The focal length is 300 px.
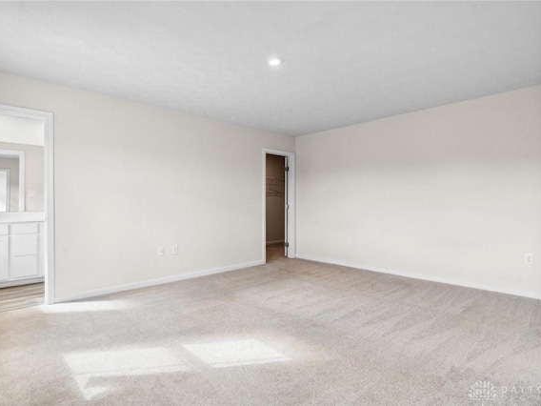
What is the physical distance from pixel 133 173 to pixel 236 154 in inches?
69.0

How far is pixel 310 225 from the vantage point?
19.2 feet

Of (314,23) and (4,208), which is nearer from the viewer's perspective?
(314,23)

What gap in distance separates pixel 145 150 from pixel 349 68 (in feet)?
9.05

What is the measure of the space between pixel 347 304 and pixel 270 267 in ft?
6.71

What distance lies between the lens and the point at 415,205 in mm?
4445

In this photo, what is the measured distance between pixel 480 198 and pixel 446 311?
166 cm

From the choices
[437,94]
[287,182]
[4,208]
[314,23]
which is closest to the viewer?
[314,23]

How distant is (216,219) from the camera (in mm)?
4802

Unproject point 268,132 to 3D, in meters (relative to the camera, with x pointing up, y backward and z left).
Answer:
(1.32, -5.58, 0.05)

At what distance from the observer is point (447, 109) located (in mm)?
4114

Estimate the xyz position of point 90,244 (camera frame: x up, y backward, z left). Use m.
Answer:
(-0.50, -3.56, 2.17)

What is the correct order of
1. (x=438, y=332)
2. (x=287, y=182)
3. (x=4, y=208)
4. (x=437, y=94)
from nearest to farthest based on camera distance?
(x=438, y=332) → (x=437, y=94) → (x=4, y=208) → (x=287, y=182)

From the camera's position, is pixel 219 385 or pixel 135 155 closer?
pixel 219 385

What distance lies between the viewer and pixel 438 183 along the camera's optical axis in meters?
4.22

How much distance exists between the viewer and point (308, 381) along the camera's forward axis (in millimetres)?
1890

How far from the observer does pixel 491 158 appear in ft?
12.4

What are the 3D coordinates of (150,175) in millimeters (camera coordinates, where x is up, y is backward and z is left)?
(370, -4045, 1645)

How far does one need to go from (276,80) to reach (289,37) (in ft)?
2.88

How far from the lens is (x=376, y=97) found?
3.80m

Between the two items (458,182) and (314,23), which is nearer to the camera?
(314,23)

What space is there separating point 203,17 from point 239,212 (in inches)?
132

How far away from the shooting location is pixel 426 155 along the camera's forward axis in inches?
171
